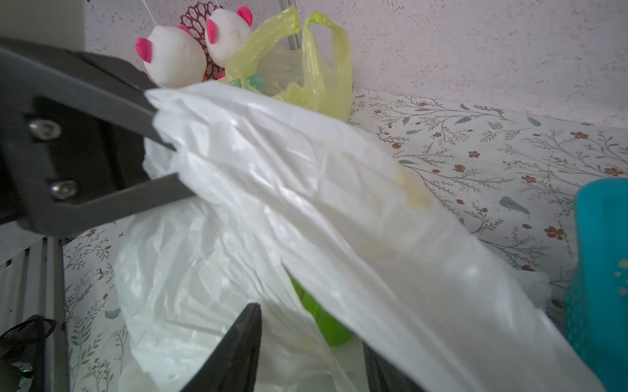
(1) distance from the spot at pixel 99,357 to the spot at pixel 533,158 in meters? Use a full sentence.
Solution: From the spot at pixel 99,357 to the spot at pixel 533,158 it is 0.633 metres.
(2) distance from the spot at pixel 365,96 to the spot at pixel 400,25 in meters? Use a full sentence.
Solution: From the spot at pixel 365,96 to the spot at pixel 400,25 it is 0.148 metres.
(3) distance from the spot at pixel 149,122 to the spot at pixel 212,289 in meters? Use a full sentence.
Solution: From the spot at pixel 149,122 to the spot at pixel 212,289 it is 0.080 metres.
(4) What's the depth to the spot at pixel 400,25 in meters? Use a full sentence.
Solution: From the viewpoint of this photo, the spot at pixel 400,25 is 0.475 metres away.
